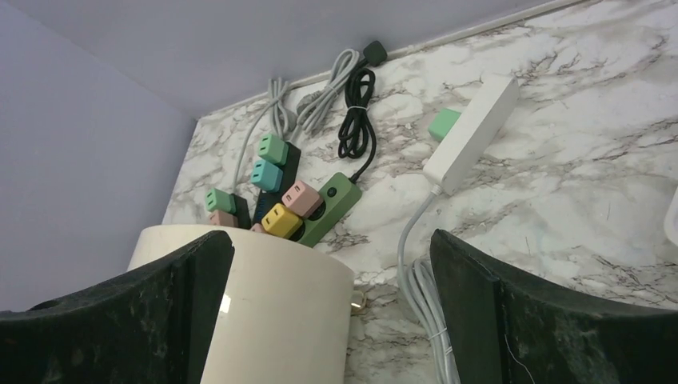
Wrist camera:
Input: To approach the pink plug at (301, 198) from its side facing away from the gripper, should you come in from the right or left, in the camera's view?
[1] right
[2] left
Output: 2
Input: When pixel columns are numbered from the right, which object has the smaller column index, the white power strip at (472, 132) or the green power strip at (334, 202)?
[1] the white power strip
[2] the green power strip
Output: 1
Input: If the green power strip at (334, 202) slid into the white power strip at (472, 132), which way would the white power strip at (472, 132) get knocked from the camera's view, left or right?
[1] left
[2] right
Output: 2
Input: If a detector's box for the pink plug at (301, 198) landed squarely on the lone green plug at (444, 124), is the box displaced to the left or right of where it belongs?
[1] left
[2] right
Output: 2
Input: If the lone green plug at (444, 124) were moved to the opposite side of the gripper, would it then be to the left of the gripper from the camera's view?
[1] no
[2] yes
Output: 2
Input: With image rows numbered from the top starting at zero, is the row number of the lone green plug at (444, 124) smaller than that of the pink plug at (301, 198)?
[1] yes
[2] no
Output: 1
